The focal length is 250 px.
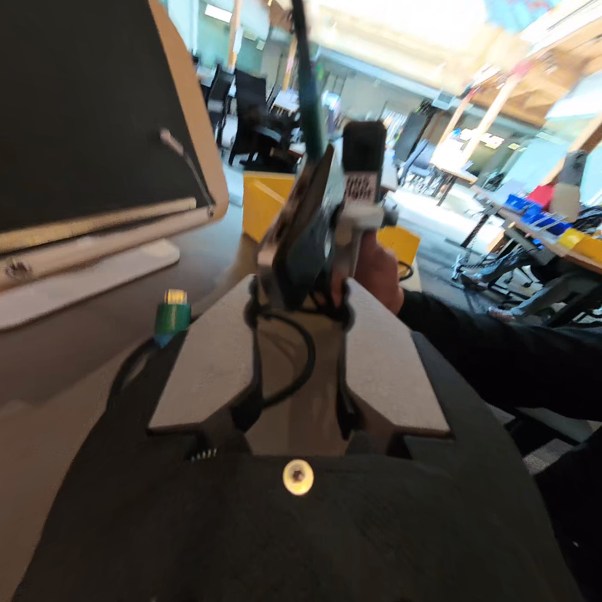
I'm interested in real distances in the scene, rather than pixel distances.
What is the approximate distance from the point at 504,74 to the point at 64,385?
761.5cm

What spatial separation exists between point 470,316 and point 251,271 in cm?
32.5

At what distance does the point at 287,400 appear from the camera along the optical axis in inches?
10.14

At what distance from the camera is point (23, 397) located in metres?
0.195

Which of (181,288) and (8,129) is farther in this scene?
(181,288)

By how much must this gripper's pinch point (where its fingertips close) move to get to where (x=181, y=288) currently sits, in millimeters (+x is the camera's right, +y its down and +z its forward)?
(-158, -1, 182)

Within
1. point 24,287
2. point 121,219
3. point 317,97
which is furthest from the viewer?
point 24,287

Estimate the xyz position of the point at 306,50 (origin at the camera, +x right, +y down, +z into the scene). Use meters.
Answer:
(0.002, -0.095, 0.096)

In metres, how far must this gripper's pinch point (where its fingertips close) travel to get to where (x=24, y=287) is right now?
0.309

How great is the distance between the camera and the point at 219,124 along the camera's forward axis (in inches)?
140.54

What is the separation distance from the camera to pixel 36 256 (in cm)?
17.7

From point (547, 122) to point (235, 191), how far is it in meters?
7.301

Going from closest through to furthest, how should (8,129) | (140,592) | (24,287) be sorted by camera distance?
(140,592)
(8,129)
(24,287)

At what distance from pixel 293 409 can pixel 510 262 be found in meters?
2.943

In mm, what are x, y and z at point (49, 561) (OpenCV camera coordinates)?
(-43, 44, 43)

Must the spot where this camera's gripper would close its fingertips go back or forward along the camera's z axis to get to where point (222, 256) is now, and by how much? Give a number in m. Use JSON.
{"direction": "forward", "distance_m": 0.267}

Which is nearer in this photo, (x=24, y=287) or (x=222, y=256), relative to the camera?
(x=24, y=287)

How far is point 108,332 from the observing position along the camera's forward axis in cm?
25.7

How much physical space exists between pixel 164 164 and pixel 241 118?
197.8cm

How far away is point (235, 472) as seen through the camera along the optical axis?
5.0cm

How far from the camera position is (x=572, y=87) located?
4660 millimetres

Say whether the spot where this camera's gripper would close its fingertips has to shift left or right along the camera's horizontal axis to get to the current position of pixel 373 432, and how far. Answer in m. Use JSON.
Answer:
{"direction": "right", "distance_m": 0.019}

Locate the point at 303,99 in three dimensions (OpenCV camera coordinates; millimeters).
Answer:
(1, -84, 105)

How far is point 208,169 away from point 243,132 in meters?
1.940

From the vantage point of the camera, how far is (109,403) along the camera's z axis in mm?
206

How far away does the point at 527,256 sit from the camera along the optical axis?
216.6 cm

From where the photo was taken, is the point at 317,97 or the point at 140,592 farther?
the point at 317,97
